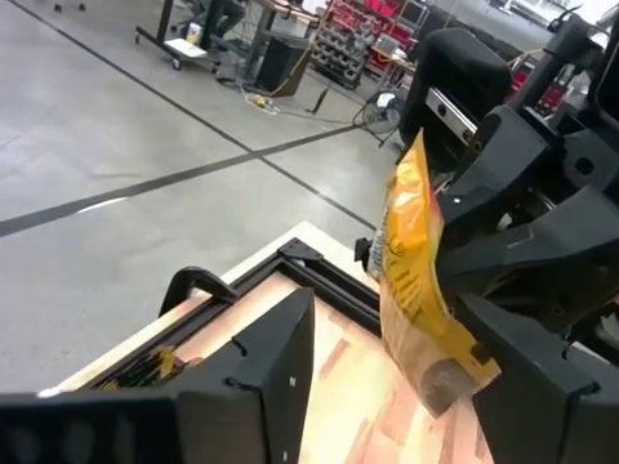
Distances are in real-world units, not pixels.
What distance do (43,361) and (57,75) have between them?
2.279 meters

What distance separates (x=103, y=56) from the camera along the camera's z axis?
11.309 ft

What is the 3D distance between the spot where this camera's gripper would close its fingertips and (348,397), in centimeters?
43.2

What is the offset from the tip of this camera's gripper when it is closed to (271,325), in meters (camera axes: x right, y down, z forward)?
(-0.029, -0.002, -0.025)

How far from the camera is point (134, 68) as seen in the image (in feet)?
11.421

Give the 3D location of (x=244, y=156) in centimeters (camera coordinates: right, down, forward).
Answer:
(-44.3, -52.3, 296.7)

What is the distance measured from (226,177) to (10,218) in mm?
1151

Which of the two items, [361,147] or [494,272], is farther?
[361,147]

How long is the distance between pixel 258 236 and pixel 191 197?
0.416m

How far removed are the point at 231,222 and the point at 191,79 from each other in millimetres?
2174

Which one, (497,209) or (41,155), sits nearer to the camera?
(497,209)

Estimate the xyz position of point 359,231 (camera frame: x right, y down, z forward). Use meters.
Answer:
(0.326, -0.004, 2.690)

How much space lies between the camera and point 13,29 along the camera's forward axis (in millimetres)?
3164

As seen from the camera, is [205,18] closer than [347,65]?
Yes

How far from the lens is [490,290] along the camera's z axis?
5.32 inches

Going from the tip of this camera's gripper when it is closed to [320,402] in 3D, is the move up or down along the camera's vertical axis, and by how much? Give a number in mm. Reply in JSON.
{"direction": "down", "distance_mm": 176}

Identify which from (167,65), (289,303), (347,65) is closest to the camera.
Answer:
(289,303)

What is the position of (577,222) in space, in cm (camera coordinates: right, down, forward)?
(8.6, -0.3, 12.6)

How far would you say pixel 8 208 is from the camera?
173.6cm

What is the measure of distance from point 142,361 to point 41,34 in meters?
3.827

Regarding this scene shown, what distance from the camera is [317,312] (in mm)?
609

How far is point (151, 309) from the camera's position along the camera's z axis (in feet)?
5.118

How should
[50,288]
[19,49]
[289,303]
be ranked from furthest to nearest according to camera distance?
[19,49] > [50,288] > [289,303]

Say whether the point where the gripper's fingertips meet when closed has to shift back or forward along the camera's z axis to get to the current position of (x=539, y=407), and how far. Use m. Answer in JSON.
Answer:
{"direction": "back", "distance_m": 0.044}

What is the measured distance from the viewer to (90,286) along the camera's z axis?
5.099 ft

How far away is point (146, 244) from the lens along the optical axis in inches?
72.75

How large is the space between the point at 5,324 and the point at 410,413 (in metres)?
1.316
